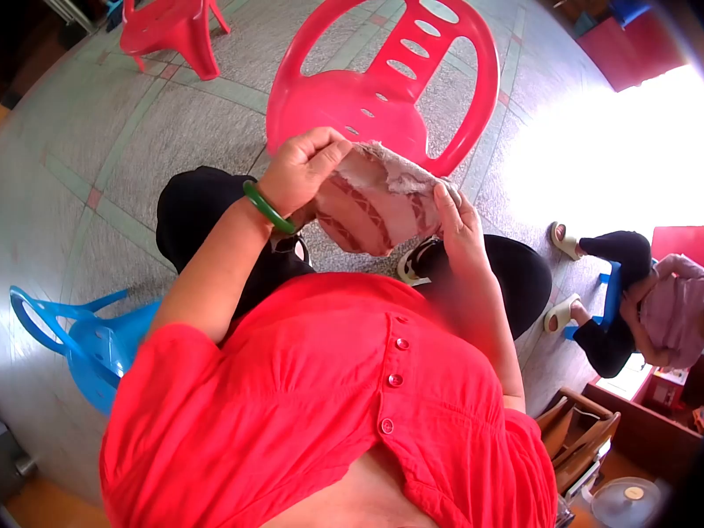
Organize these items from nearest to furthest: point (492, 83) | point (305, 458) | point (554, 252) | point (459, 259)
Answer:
point (305, 458) → point (459, 259) → point (492, 83) → point (554, 252)

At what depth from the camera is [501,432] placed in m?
0.180

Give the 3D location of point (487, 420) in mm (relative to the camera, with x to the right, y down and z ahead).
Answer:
(123, 135, 187)

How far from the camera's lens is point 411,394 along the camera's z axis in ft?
0.635

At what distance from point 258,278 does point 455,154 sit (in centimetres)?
44.7

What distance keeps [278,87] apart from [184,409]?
62.5 centimetres

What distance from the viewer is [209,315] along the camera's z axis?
0.274 meters

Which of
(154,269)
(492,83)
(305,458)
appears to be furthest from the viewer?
(154,269)

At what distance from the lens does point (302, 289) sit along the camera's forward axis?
33.6 centimetres

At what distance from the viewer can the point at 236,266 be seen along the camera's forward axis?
0.915ft

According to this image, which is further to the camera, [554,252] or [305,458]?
[554,252]

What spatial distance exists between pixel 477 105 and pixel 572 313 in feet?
3.199

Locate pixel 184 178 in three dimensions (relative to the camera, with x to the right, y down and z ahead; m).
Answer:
(-0.264, -0.139, 0.357)

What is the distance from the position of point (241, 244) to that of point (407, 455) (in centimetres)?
25.2

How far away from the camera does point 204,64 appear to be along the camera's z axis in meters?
0.623

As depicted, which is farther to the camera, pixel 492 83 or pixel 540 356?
pixel 540 356

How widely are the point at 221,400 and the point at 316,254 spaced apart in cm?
64.3

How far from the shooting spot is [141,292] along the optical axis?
692 millimetres

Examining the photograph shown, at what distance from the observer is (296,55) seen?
44.3 cm

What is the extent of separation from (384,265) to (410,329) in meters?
0.563

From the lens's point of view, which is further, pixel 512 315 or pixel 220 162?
pixel 220 162

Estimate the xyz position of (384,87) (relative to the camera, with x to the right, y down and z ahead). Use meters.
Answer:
(0.087, -0.420, 0.545)

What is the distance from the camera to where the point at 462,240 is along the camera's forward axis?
311 millimetres
